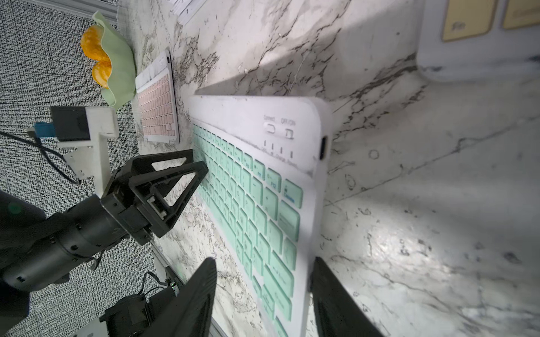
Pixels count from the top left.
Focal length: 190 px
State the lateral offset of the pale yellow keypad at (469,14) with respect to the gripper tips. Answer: Roughly 3.4 in to the right.
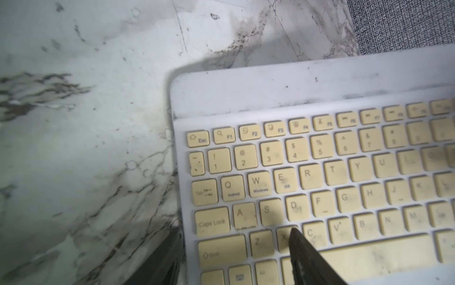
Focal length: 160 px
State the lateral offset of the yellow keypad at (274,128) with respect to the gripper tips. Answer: Roughly 1.0 in to the right.
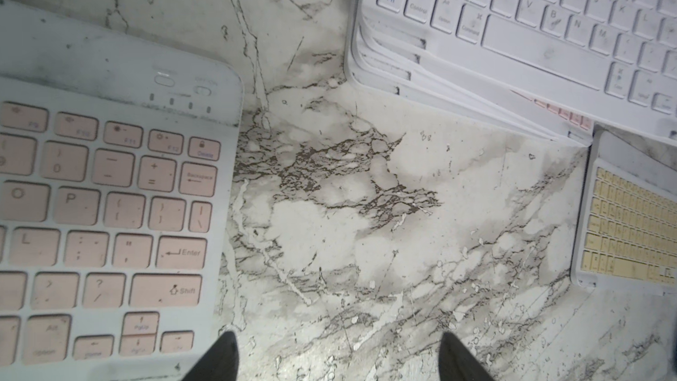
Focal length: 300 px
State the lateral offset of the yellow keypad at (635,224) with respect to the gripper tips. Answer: Roughly 14.0 in to the right.
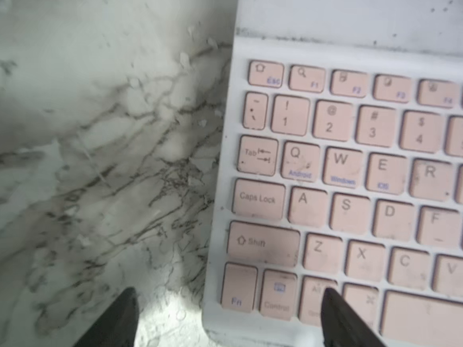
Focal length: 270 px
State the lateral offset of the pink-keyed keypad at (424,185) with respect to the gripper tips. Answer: Roughly 3.0 in to the right.
